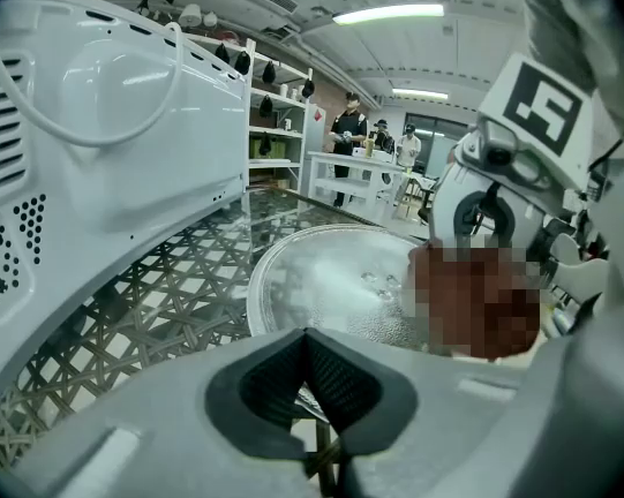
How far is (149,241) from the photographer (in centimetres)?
14.7

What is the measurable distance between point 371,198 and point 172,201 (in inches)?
44.33

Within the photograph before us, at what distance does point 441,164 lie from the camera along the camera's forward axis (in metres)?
4.041

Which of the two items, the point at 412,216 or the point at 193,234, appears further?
the point at 412,216

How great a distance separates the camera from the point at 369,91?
11.769 feet

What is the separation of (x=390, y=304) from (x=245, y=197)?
0.417 metres

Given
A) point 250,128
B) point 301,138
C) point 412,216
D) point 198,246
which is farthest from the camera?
point 412,216

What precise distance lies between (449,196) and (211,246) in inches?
11.34

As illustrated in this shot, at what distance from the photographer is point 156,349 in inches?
3.71

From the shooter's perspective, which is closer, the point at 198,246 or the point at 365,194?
the point at 198,246

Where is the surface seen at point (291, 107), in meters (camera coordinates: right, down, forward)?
(-0.275, -1.995, 2.046)

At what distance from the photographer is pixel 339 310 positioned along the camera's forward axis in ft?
0.515

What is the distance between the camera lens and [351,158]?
1053mm

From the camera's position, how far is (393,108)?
12.783 feet

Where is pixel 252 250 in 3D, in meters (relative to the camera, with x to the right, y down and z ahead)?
(-0.084, 0.002, 0.235)

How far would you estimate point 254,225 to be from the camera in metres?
0.303

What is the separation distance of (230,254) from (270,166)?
212.9 cm

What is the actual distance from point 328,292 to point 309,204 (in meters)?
0.292

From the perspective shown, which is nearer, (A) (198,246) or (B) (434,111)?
(A) (198,246)

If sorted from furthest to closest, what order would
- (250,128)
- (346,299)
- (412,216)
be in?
(412,216) > (250,128) > (346,299)

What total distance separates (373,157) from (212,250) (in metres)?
1.329

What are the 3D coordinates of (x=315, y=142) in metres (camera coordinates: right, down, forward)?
(0.065, -1.676, 2.485)

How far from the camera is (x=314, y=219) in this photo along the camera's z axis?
34.7cm
